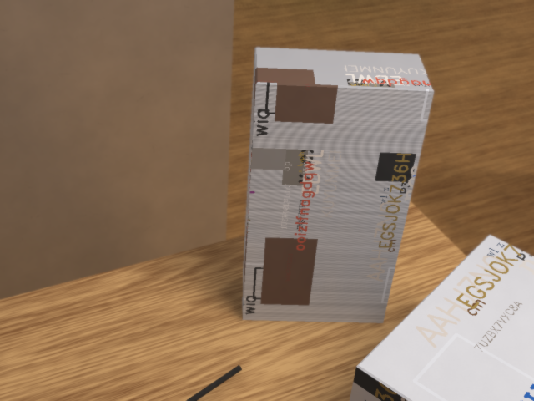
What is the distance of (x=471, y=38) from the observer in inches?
99.97

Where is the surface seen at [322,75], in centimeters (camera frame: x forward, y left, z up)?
(36.8, -2.7, 6.2)

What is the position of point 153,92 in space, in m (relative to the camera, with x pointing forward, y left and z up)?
(0.834, 0.128, 0.122)

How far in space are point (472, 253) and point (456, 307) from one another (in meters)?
0.045

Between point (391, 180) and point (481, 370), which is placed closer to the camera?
point (481, 370)

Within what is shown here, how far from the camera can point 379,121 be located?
37.3 centimetres

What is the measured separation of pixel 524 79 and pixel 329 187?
2.097 m

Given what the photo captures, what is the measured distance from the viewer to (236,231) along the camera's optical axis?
1.638 metres

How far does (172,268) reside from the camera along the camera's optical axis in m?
0.490

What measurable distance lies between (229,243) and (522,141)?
1677 mm

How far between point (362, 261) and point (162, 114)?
0.481 metres

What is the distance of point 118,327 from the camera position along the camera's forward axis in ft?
1.465

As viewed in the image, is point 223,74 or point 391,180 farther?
point 223,74

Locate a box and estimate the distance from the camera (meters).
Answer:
[329,180], 0.394 meters

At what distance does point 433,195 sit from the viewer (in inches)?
70.60

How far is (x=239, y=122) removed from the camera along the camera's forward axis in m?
2.008

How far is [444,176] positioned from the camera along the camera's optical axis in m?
1.859

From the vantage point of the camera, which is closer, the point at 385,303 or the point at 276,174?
the point at 276,174
